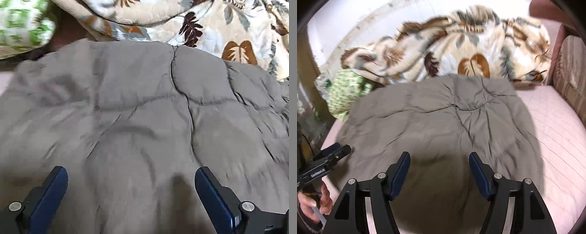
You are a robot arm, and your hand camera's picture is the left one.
> Say how far the grey-brown quilted padded garment at <147, 128> is from the point at <42, 40>. Answer in mm. Roughly is fine.
276
> What's the distance from my viewpoint to the grey-brown quilted padded garment at <147, 128> (mm)? Roughly is fine.
153
> what depth is the point at <244, 164> at
Answer in mm. Roughly is fine.
140
> When you look at this photo, can you tell me which of the two, the point at <260, 203> or the point at <28, 76>, is positioned farther away from the camera that took it?
point at <28, 76>
